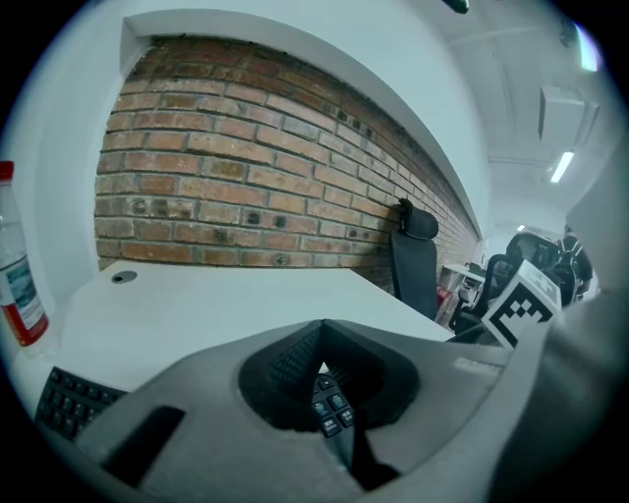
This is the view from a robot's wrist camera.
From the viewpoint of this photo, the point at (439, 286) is 123.0 centimetres away.
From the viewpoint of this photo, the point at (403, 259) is 51.0 centimetres away.
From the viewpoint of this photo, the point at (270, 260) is 44.7 centimetres away.
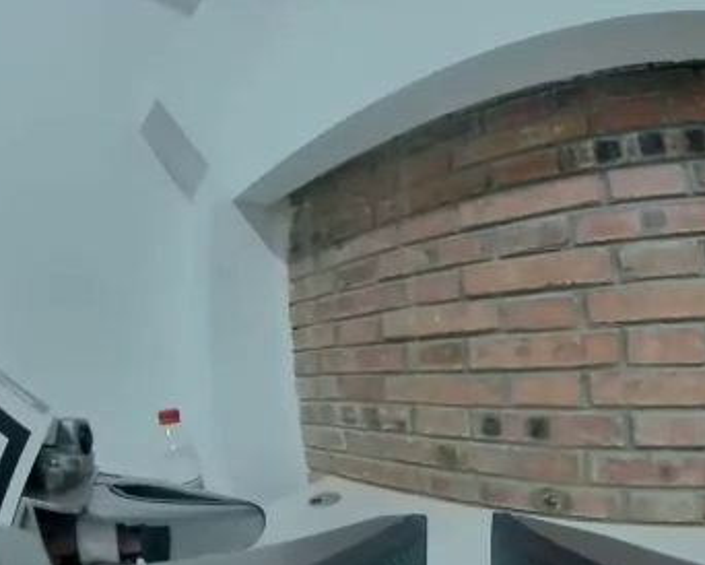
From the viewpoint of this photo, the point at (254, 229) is 81.6 centimetres away.
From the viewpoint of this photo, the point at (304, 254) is 80.9 centimetres away.
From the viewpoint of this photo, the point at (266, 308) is 78.9 centimetres away.
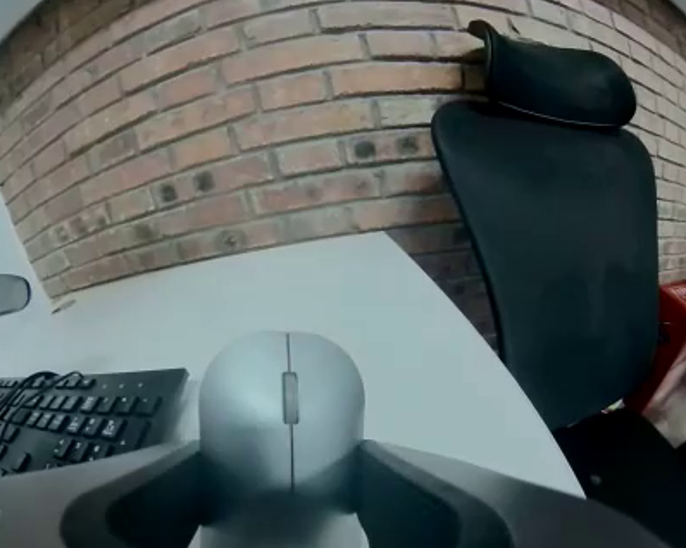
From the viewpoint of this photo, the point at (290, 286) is 32.6 centimetres away.
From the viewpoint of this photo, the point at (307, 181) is 45.6 centimetres away.
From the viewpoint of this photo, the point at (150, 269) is 47.1 centimetres away.
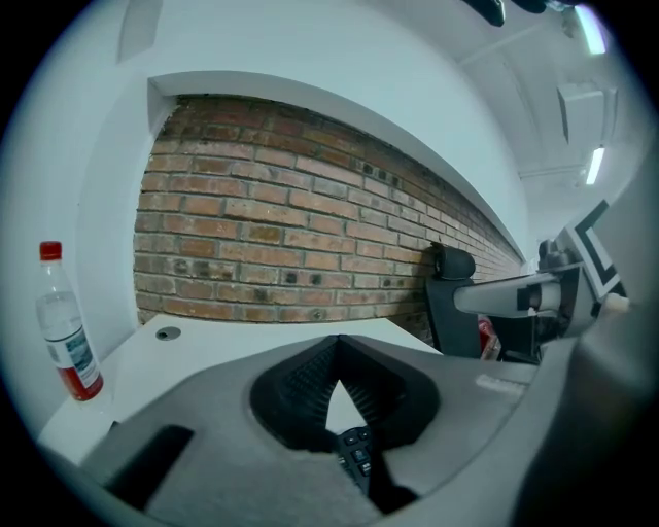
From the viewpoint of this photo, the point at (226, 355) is 26.5 centimetres away.
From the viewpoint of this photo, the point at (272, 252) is 42.4 centimetres away.
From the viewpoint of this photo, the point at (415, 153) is 49.1 centimetres away.
